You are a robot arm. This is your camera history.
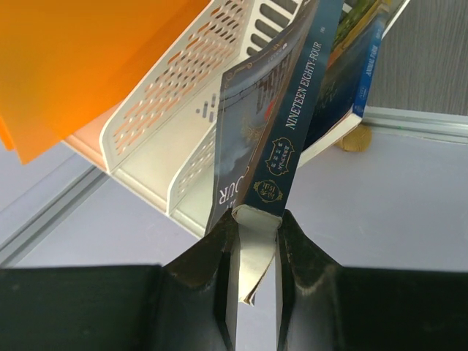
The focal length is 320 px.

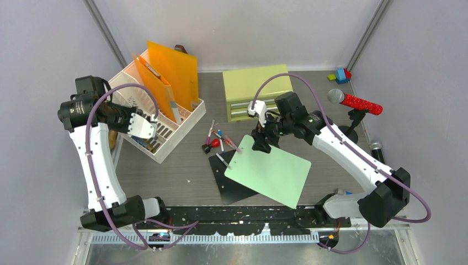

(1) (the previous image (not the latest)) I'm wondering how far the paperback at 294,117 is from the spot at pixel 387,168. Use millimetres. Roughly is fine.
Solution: 368
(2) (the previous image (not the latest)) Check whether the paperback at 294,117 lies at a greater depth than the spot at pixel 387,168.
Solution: no
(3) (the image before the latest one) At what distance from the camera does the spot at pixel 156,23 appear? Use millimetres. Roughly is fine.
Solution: 350
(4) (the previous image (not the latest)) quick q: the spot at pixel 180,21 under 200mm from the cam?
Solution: no
